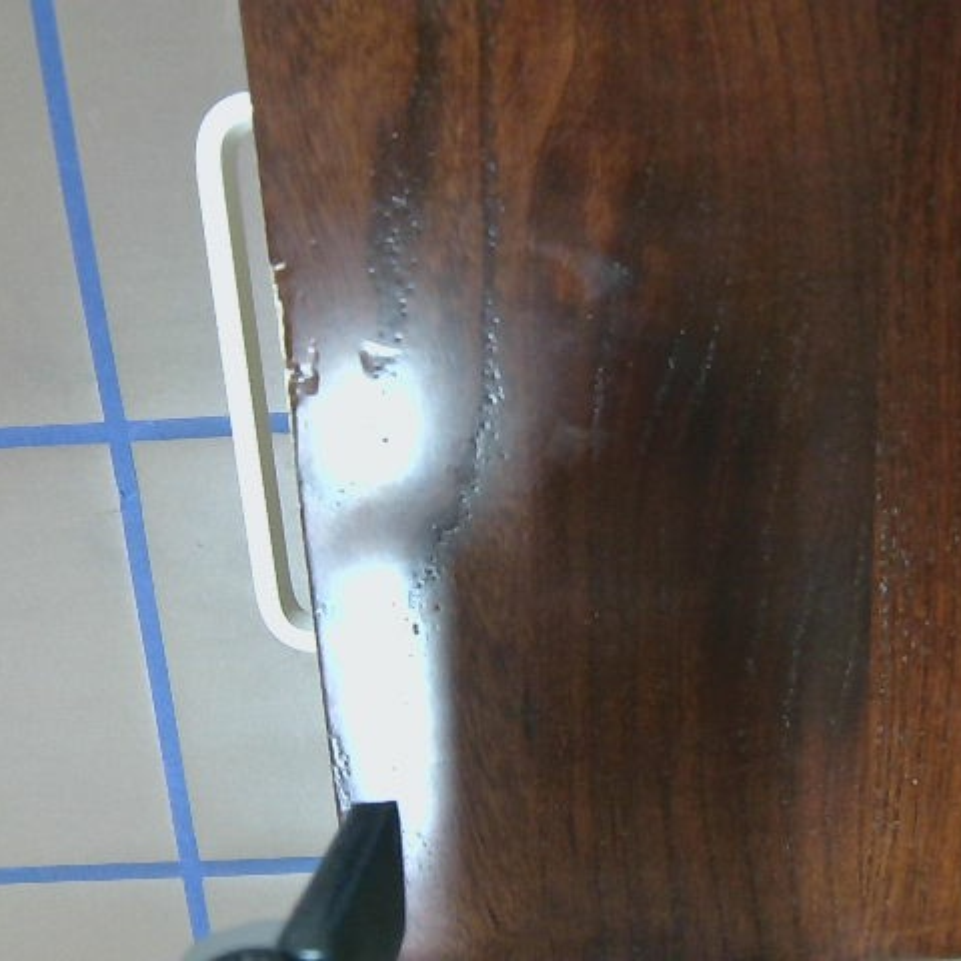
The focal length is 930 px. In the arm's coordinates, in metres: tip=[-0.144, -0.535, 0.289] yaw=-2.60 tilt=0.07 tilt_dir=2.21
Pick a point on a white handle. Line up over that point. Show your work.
White handle: at (229, 121)
Spot straight below the gripper: (653, 643)
Error right in the image ≈ -0.115 m
Error up in the image ≈ 0.142 m
Image right, in the arm's axes = (cos(yaw), sin(yaw)) = (cos(-2.60), sin(-2.60)) = (-0.857, -0.516)
Image up, in the arm's axes = (-sin(yaw), cos(yaw)) = (0.516, -0.857)
Move = error right · image right + error up · image up = -0.115 · (-0.857, -0.516) + 0.142 · (0.516, -0.857) = (0.172, -0.062) m
Goal = tip + move = (-0.144, -0.535) + (0.172, -0.062) = (0.028, -0.597) m
Distance to move = √(0.172² + (-0.062)²) = 0.183 m
Lined up to begin with (within 0.02 m)? 0.183 ≥ 0.02, so no
